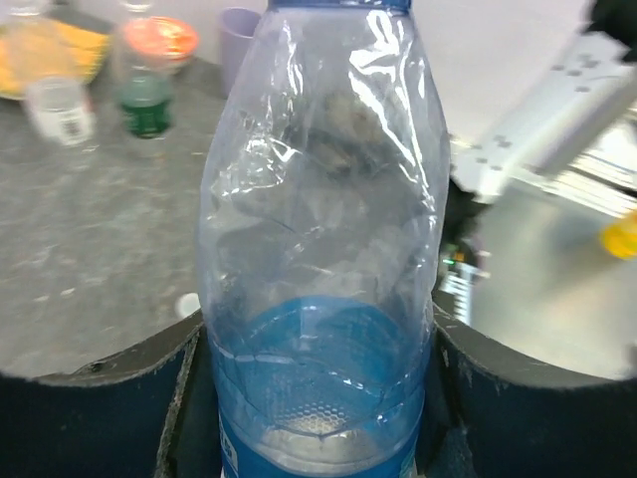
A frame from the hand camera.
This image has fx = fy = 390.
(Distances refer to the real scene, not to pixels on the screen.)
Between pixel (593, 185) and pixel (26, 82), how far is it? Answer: 38.5 inches
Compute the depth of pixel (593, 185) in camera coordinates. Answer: 32.1 inches
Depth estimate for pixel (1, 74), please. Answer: 22.5 inches
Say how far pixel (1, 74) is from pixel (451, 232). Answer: 27.0 inches
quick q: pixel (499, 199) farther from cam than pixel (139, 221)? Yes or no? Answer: Yes
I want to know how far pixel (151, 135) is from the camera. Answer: 20.8 inches
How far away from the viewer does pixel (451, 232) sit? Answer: 19.7 inches
